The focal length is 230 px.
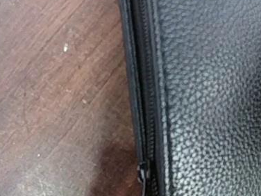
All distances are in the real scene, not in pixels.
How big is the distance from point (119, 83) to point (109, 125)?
0.02m

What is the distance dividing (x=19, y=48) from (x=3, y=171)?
0.215ft

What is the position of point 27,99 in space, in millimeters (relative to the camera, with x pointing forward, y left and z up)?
(110, 52, -1)

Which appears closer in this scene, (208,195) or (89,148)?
(208,195)

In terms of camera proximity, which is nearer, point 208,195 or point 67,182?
point 208,195

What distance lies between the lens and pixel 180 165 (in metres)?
0.08

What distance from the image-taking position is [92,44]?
0.11 metres

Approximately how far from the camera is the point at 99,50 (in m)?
0.11

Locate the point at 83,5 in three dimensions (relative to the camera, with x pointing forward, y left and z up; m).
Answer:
(0.115, 0.025, 0.049)

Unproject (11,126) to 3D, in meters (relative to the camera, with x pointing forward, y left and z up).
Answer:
(0.109, 0.061, -0.014)

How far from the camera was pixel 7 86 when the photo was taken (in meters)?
0.11

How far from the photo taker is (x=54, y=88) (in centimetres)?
11.2

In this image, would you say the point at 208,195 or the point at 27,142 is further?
the point at 27,142

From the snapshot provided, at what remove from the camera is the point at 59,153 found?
109 mm

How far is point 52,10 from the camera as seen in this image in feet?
0.37

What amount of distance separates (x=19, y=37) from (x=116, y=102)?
0.06 meters

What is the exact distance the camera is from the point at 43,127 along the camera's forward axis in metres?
0.11

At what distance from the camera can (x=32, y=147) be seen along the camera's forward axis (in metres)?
0.11

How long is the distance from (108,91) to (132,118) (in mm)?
17

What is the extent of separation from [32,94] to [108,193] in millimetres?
62
